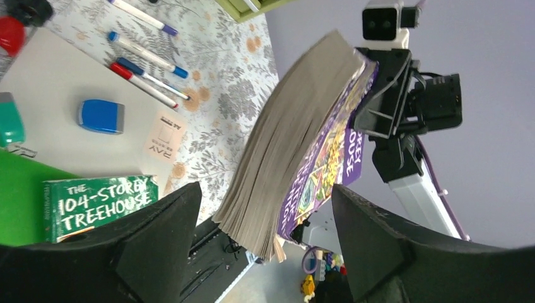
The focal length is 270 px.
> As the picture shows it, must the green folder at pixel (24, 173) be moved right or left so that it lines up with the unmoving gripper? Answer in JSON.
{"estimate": "right"}
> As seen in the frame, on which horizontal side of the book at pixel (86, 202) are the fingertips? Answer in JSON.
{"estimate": "right"}
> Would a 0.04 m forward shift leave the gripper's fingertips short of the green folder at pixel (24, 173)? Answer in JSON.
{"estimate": true}
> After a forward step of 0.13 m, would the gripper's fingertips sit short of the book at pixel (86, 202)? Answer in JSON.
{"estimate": false}
